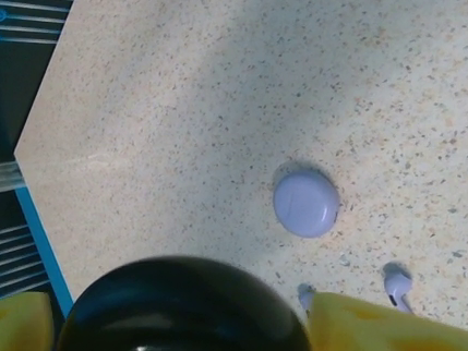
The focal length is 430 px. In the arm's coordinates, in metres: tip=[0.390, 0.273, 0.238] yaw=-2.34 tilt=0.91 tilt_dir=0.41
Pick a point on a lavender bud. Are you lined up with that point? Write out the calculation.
Lavender bud: pixel (396, 281)
Where the gripper would land if it went straight down: (178, 315)
Gap right in the picture ≈ -0.040 m (measured in the arm's xy plane; from this camera angle, the point appears right of the landing spot)
Gap up in the picture ≈ -0.072 m (measured in the arm's xy plane; from this camera angle, the point appears above the landing spot)
Picture right, in the arm's axes = (cos(yaw), sin(yaw)) = (cos(-2.34), sin(-2.34)) = (-0.696, -0.718)
Picture up, in the arm's axes = (-sin(yaw), cos(yaw)) = (0.718, -0.696)
Move = gap right × picture right + gap up × picture up = -0.040 × (-0.696, -0.718) + (-0.072) × (0.718, -0.696) = (-0.024, 0.079) m
Target = tip + move = (0.390, 0.273) + (-0.024, 0.079) = (0.366, 0.352) m
Distance to move = √((-0.024)² + 0.079²) = 0.083 m
Lined up (within 0.02 m)? 0.083 ≥ 0.02, so no
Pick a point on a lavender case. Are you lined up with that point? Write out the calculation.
Lavender case: pixel (305, 203)
Where the gripper would land if it went straight down: (178, 315)
Gap right in the picture ≈ -0.100 m (measured in the arm's xy plane; from this camera angle, the point appears right of the landing spot)
Gap up in the picture ≈ -0.030 m (measured in the arm's xy plane; from this camera angle, the point appears above the landing spot)
Picture right, in the arm's axes = (cos(yaw), sin(yaw)) = (cos(-2.34), sin(-2.34)) = (-0.696, -0.718)
Picture up, in the arm's axes = (-sin(yaw), cos(yaw)) = (0.718, -0.696)
Move = gap right × picture right + gap up × picture up = -0.100 × (-0.696, -0.718) + (-0.030) × (0.718, -0.696) = (0.048, 0.093) m
Target = tip + move = (0.390, 0.273) + (0.048, 0.093) = (0.438, 0.366) m
Distance to move = √(0.048² + 0.093²) = 0.105 m
Lined up (within 0.02 m)? 0.105 ≥ 0.02, so no
